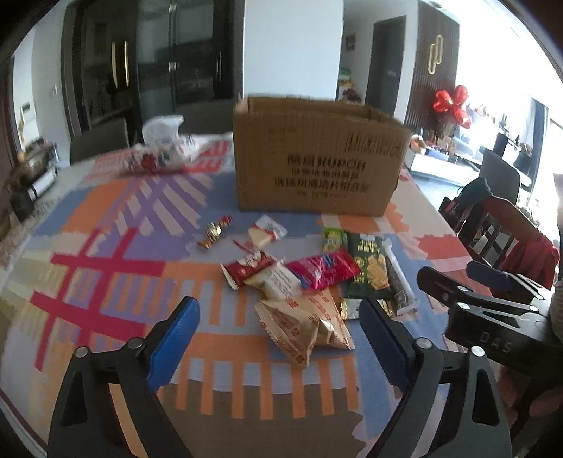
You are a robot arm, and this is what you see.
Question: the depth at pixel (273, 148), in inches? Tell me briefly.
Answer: Its depth is about 9.5 inches.

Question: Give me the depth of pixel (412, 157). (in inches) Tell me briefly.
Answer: The depth is 70.7 inches.

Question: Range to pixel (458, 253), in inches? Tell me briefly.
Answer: Somewhere near 10.4 inches.

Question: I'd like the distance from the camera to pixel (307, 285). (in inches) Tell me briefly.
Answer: It's 7.8 inches away.

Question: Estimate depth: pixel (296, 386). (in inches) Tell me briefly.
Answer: Looks like 5.9 inches.

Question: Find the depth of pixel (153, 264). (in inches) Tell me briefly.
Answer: Close to 9.2 inches.

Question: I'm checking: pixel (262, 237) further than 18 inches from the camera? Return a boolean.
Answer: false

